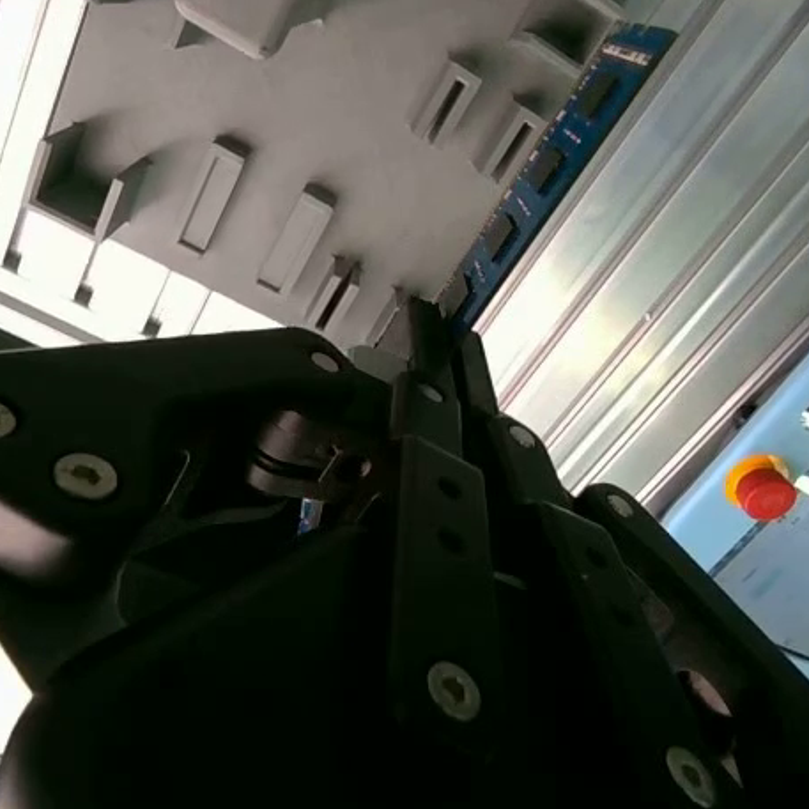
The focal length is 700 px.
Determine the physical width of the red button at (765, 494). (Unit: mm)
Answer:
approx. 29 mm
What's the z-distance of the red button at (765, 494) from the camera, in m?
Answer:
approx. 0.384 m
